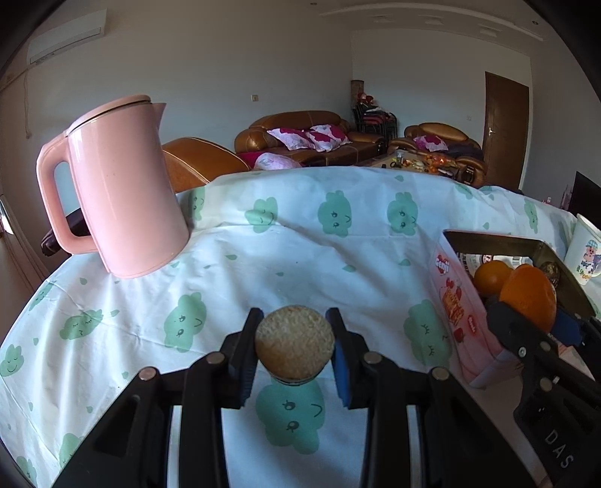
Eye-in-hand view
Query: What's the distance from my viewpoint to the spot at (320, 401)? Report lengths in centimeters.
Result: 12.7 centimeters
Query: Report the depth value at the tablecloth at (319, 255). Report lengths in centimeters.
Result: 24.8 centimeters
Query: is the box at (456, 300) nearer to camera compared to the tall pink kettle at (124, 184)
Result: Yes
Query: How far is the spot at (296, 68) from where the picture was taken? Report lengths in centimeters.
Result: 247.0 centimeters
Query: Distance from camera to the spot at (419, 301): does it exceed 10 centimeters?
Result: Yes
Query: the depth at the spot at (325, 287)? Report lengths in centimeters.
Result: 21.5 centimeters
